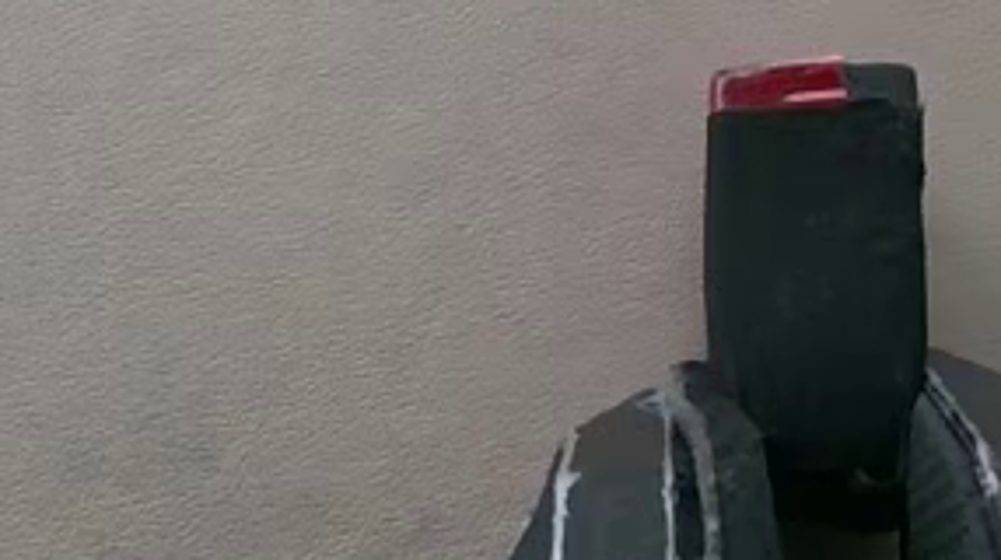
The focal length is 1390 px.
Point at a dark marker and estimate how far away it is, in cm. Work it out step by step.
Pixel: (813, 250)
Edge pixels: (815, 64), (815, 516)
Apparent size = 516 − 64 = 452 px
True size ≈ 3.2 cm
Distance = focal length × true size ÷ apparent size = 1390 × 3.2 ÷ 452 = 9.8 cm
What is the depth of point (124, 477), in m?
0.106
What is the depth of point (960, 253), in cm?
11.5
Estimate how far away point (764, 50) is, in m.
0.122
